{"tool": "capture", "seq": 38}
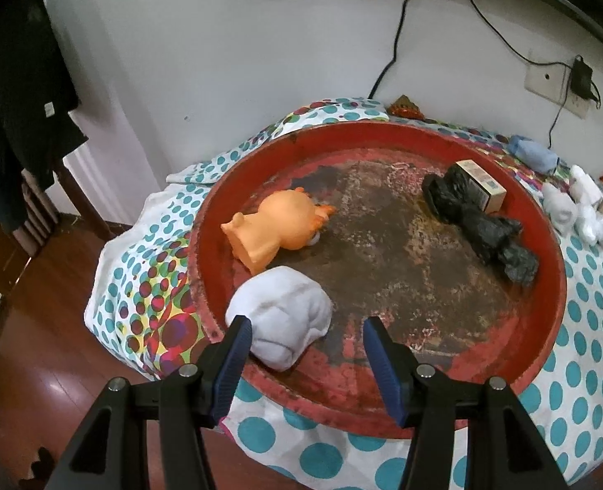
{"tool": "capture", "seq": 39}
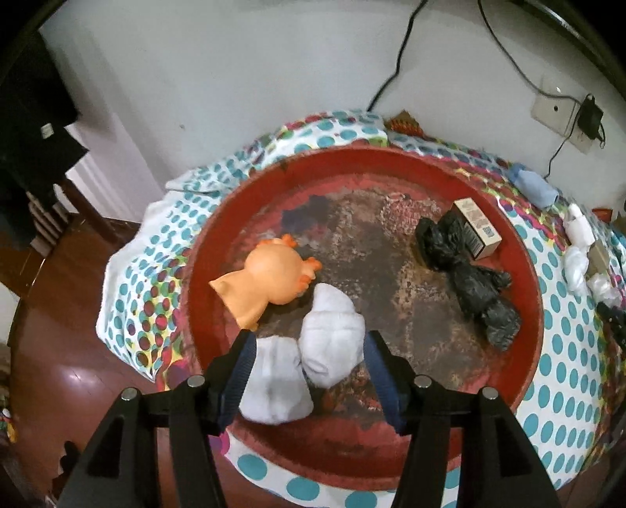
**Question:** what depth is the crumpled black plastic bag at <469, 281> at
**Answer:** 17.0cm.

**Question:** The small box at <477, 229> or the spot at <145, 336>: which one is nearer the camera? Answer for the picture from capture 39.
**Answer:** The small box at <477, 229>.

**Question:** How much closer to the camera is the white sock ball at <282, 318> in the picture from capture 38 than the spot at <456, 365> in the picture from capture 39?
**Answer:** 3.1cm.

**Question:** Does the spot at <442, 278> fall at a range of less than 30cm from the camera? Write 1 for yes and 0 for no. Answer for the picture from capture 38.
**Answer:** 1

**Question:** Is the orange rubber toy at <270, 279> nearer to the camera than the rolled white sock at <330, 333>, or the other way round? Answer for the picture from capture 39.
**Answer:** The rolled white sock.

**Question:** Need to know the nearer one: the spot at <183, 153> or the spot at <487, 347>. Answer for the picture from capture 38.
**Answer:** The spot at <487, 347>.

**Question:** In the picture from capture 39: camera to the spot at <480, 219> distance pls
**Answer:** 20.0cm.

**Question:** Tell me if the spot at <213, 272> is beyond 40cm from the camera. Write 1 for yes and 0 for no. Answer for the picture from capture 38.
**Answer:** 0

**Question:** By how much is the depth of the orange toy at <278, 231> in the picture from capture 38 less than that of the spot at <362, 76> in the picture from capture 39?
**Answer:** 10.5cm.

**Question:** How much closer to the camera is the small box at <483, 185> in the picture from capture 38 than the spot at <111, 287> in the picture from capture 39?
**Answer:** 17.1cm.

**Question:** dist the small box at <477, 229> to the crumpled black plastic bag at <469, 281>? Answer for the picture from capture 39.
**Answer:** 6.4cm.

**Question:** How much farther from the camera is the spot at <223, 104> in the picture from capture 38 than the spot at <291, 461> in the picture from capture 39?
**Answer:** 38.9cm.

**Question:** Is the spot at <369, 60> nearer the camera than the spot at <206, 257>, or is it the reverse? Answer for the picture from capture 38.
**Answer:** The spot at <206, 257>.

